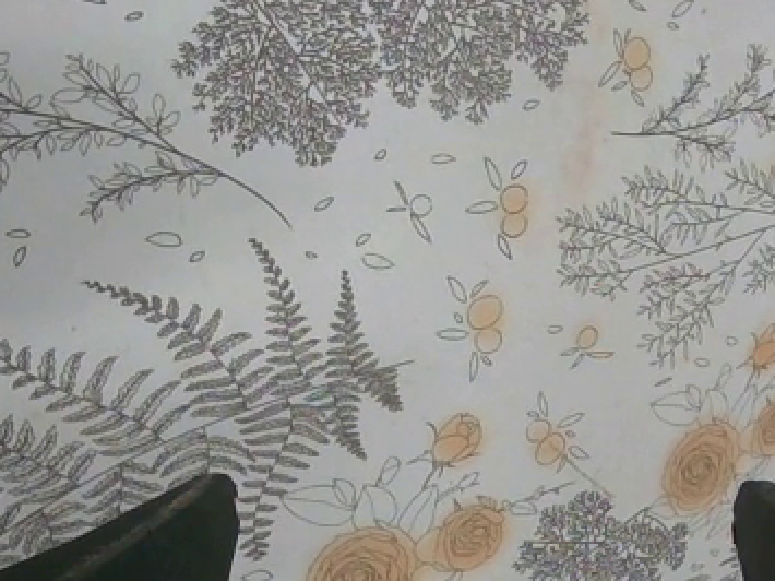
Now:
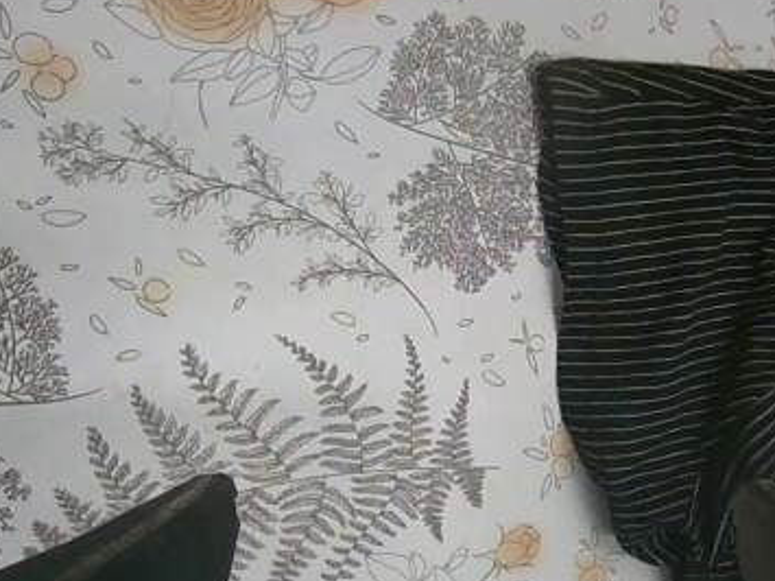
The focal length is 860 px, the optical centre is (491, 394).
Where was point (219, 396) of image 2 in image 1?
[37, 373]
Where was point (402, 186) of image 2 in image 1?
[188, 49]
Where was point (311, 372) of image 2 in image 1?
[144, 314]
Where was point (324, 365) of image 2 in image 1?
[158, 302]
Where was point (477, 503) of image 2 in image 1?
[395, 406]
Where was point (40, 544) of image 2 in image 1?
out of view
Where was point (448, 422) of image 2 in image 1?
[335, 327]
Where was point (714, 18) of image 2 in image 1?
out of view
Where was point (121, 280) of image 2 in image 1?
out of view
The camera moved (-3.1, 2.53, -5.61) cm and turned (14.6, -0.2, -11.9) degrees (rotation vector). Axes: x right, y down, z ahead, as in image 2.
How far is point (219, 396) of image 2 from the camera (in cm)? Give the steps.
Same point in image 1: (37, 373)
Lens distortion: small
Corrected for the turn = (37, 373) rotated by (-14.6, 0.2, 11.9) degrees = (27, 498)
Disparity in x = 27 − 219 = -192 px
Pixels from centre = 27 − 491 = -464 px
Depth = (focal length × move right − pixels from centre × move ahead) ÷ disparity = (860 × (-3.1) − (-464) × (-5.61)) ÷ (-192) = (-2666 − 2603.04) ÷ (-192) = -5269.04 ÷ (-192) = 27.4 cm
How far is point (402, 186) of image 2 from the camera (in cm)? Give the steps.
Same point in image 1: (188, 49)
Lens distortion: small
Corrected for the turn = (188, 49) rotated by (-14.6, 0.2, 11.9) degrees = (263, 234)
Disparity in x = 263 − 402 = -139 px
Pixels from centre = 263 − 491 = -228 px
Depth = (focal length × move right − pixels from centre × move ahead) ÷ disparity = (860 × (-3.1) − (-228) × (-5.61)) ÷ (-139) = (-2666 − 1279.08) ÷ (-139) = -3945.08 ÷ (-139) = 28.4 cm
